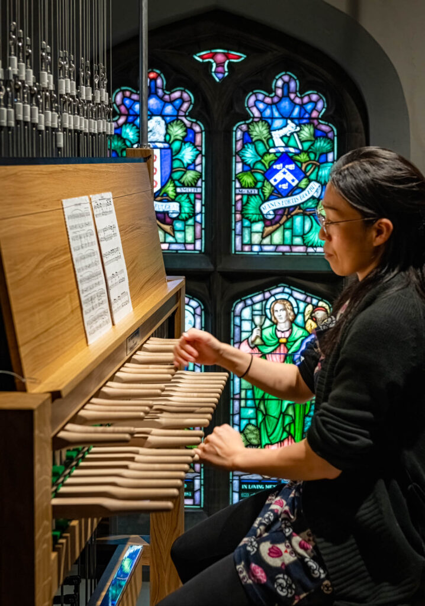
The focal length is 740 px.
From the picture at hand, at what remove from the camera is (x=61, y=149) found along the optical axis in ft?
6.15

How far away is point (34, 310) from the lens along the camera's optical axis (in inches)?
48.0

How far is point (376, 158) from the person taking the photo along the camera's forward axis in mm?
1460

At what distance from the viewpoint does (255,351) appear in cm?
428

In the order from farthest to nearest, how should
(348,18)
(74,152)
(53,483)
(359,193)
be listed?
(348,18), (74,152), (359,193), (53,483)

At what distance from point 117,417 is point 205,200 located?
304cm

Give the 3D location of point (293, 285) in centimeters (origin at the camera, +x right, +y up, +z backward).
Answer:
(47, 10, -426)

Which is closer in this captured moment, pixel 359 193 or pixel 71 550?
pixel 71 550

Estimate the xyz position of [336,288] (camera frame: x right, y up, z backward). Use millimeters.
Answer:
(720, 84, -4285)

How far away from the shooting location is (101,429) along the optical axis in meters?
1.22

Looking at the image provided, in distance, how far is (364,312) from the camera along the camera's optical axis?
1.38m

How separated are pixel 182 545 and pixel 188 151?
2.92 metres

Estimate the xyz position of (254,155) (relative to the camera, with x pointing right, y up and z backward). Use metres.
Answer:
(0.24, 0.84, -4.20)

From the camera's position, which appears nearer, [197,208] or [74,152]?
[74,152]

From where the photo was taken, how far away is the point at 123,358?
5.40 ft

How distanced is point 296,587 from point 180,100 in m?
3.30

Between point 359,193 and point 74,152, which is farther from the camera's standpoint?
point 74,152

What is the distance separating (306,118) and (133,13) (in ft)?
3.61

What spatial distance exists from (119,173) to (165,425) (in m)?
0.87

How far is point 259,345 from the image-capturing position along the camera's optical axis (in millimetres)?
4289

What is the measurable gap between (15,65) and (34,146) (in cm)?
22

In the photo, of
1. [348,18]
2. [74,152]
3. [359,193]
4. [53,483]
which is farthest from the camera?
[348,18]

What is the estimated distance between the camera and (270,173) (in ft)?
13.8
